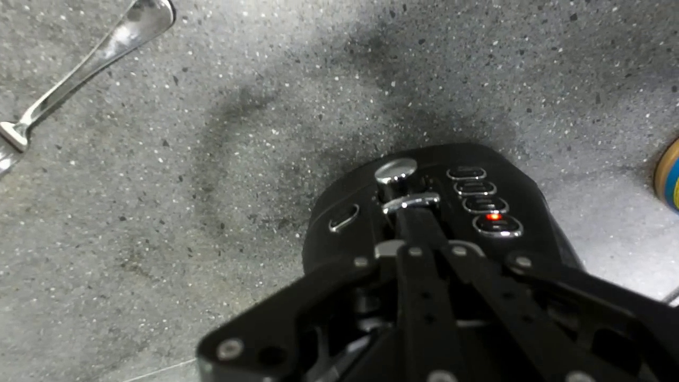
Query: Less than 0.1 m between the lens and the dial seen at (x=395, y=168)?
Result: Nope
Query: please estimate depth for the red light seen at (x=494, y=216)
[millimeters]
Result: 187 mm
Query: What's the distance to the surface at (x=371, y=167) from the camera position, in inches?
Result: 10.1 in
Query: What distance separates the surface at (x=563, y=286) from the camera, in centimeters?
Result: 10.8 cm
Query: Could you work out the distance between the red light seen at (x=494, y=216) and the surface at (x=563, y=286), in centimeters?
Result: 8.1 cm
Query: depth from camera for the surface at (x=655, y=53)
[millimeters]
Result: 241 mm
